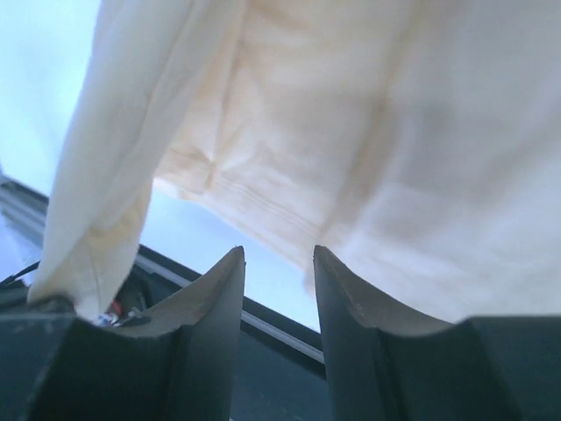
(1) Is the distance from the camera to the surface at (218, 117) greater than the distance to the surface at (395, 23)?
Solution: yes
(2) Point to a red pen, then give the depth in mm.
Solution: not in view
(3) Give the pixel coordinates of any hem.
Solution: (282, 228)
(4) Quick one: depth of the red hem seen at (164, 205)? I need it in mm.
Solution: not in the image
